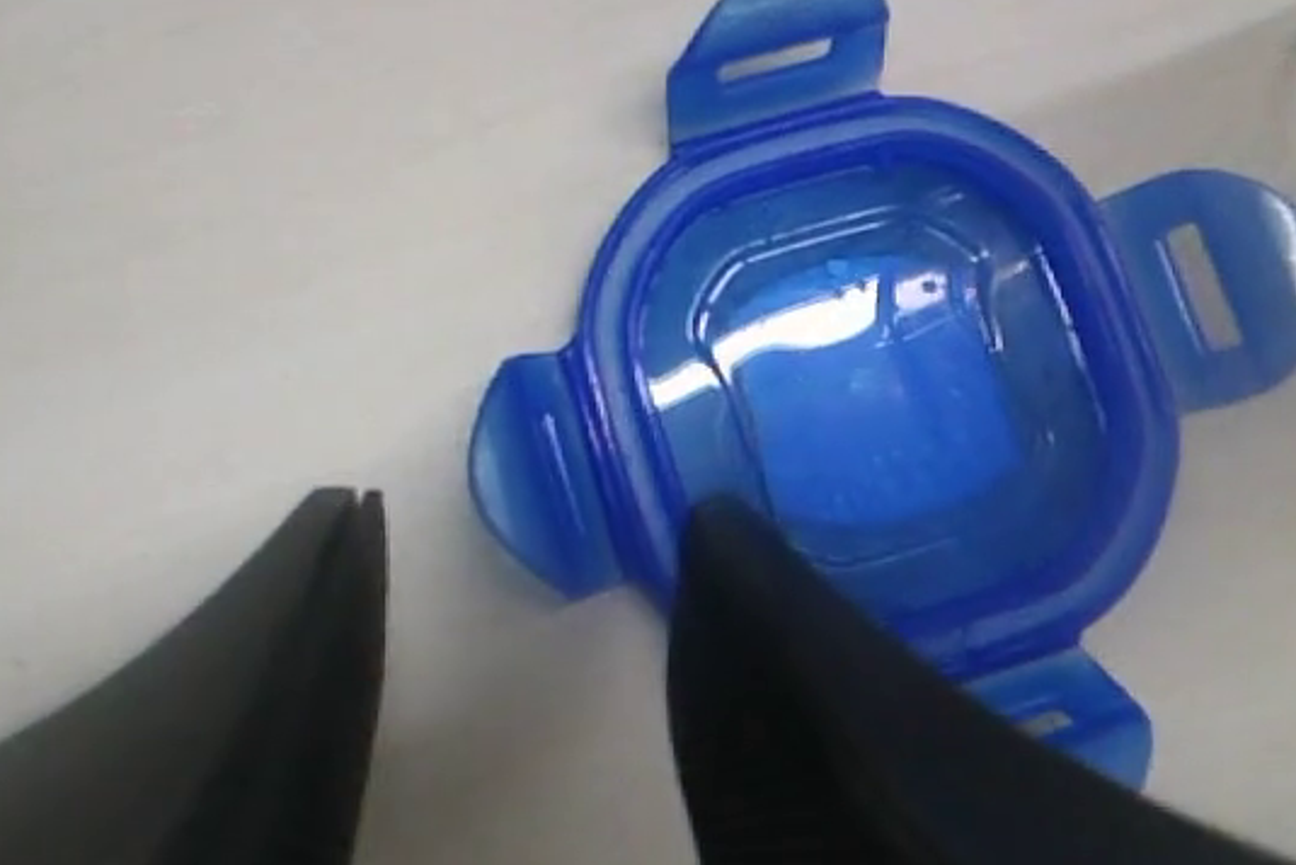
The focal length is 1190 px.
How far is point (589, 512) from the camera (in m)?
0.165
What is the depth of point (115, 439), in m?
0.176
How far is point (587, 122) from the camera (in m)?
0.190
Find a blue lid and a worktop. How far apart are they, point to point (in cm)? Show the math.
Blue lid: pixel (878, 371), depth ~ 17.7 cm
Worktop: pixel (141, 78), depth ~ 18.8 cm
Difference across the image ~ 12.2 cm
Depth difference = 18.8 - 17.7 = 1.1 cm
Distance = sqrt(difference across the image**2 + depth difference**2) = sqrt(12.2**2 + 1.1**2) = 12.2 cm
